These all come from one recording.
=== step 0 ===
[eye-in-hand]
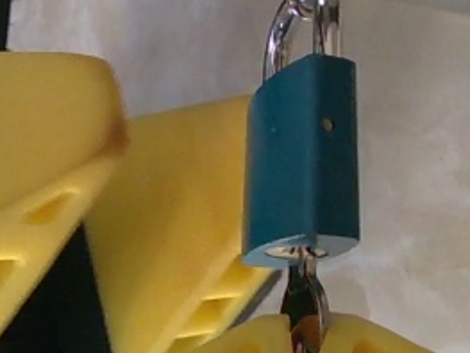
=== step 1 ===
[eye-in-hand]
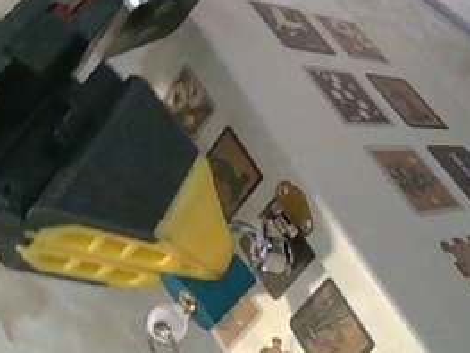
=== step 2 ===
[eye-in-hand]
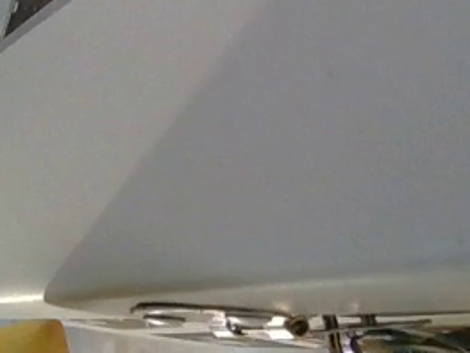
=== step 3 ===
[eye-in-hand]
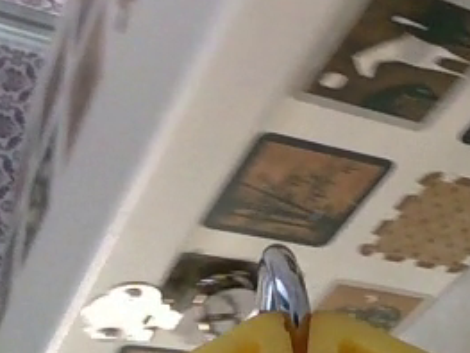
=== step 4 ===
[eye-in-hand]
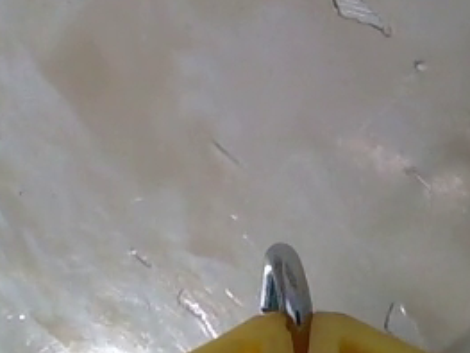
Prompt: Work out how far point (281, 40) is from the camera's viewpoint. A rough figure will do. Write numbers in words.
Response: twelve centimetres

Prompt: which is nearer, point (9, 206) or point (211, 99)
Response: point (211, 99)

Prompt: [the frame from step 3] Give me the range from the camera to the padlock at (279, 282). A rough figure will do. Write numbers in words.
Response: ten centimetres

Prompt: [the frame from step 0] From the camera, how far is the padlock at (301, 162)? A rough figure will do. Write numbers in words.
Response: nine centimetres

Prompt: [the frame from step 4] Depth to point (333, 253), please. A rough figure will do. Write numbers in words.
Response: thirteen centimetres

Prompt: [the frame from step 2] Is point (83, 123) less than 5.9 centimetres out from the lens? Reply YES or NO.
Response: NO

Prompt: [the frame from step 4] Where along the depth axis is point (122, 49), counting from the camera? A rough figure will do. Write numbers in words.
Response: fifteen centimetres

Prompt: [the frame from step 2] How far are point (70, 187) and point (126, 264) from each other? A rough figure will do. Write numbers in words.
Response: two centimetres

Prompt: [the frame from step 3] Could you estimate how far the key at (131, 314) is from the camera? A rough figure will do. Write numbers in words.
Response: fifteen centimetres

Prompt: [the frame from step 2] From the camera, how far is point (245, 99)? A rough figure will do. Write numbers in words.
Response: seven centimetres

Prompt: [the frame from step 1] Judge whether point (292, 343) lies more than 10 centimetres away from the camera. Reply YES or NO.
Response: YES

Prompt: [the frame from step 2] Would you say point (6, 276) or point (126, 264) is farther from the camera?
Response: point (6, 276)

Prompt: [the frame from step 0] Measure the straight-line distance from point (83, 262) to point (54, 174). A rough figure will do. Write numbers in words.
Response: seven centimetres

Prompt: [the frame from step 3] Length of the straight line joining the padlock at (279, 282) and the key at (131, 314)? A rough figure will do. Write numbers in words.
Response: six centimetres

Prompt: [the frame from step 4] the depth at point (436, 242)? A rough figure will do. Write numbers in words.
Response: eleven centimetres

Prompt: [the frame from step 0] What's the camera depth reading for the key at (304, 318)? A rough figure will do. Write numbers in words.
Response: nine centimetres

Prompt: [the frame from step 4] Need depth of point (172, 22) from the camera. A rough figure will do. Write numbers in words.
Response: fourteen centimetres

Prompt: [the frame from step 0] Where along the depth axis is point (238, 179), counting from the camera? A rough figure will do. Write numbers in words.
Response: thirteen centimetres

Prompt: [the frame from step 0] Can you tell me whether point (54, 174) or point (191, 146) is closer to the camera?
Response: point (54, 174)

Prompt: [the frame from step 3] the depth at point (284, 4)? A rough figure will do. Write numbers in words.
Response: ten centimetres

